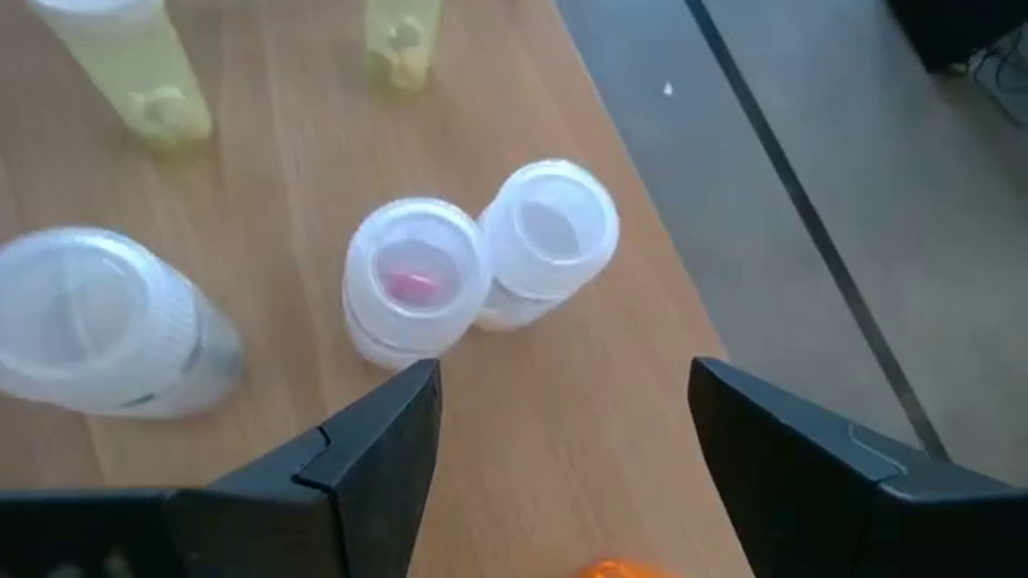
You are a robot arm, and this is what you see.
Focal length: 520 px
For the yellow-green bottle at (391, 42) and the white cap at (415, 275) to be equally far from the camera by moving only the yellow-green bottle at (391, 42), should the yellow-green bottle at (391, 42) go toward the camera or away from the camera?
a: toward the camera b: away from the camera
a
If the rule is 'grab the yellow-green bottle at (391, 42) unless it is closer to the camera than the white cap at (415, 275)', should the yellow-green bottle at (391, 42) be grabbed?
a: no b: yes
b
